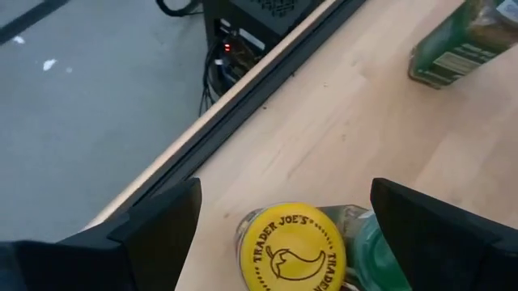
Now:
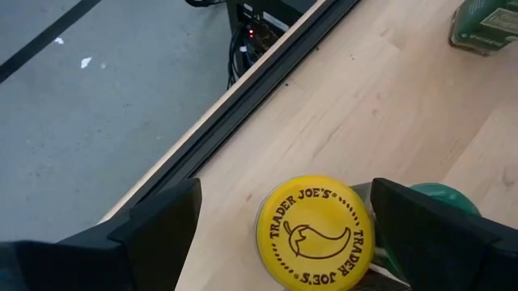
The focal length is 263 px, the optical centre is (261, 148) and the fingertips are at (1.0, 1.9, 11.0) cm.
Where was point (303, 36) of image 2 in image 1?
[284, 61]
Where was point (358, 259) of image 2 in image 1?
[331, 279]
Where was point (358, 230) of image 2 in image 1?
[332, 253]
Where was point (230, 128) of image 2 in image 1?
[216, 142]
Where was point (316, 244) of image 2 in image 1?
[295, 267]
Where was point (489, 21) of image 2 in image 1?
[440, 61]
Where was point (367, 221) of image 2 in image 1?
[339, 245]
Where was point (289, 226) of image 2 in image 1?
[271, 251]
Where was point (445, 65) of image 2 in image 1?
[404, 96]
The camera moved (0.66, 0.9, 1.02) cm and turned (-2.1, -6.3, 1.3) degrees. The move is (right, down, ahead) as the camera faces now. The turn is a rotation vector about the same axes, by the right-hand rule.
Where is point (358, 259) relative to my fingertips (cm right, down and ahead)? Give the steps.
Same point in image 1: (331, 279)
Lens distortion: small
Corrected for the turn = (331, 279) rotated by (2.1, 6.3, -1.3) degrees = (364, 270)
Disparity in y = 270 - 259 = 11 px
Pixels from centre = 270 - 148 = 122 px
Depth = (focal length × move down - pixels from centre × move ahead) / disparity = (263 × 0.9 - 122 × 1.02) / 11 = (236.7 - 124.44) / 11 = 112.26 / 11 = 10.2 cm
Right of the camera = (x - centre x) × depth / focal length = (358 - 261) × 10.2 / 263 = 3.8 cm
Down from the camera = (y - centre y) × depth / focal length = (259 - 148) × 10.2 / 263 = 4.3 cm
From the fingertips = (right, down, depth) - fingertips = (3.8, 4.3, 10.2) - (1.0, 1.9, 11.0) = (2.8, 2.4, -0.8) cm
Between the fingers? no
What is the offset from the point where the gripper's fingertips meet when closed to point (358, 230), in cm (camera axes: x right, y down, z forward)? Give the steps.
Same point in image 1: (332, 253)
Lens distortion: small
Corrected for the turn = (332, 253) rotated by (2.1, 6.3, -1.3) degrees = (365, 244)
Disparity in y = 244 - 230 = 14 px
Pixels from centre = 244 - 148 = 96 px
Depth = (focal length × move down - pixels from centre × move ahead) / disparity = (263 × 0.9 - 96 × 1.02) / 14 = (236.7 - 97.92) / 14 = 138.78 / 14 = 9.9 cm
Right of the camera = (x - centre x) × depth / focal length = (358 - 261) × 9.9 / 263 = 3.7 cm
Down from the camera = (y - centre y) × depth / focal length = (230 - 148) × 9.9 / 263 = 3.1 cm
From the fingertips = (right, down, depth) - fingertips = (3.7, 3.1, 9.9) - (1.0, 1.9, 11.0) = (2.7, 1.2, -1.1) cm
Between the fingers? maybe
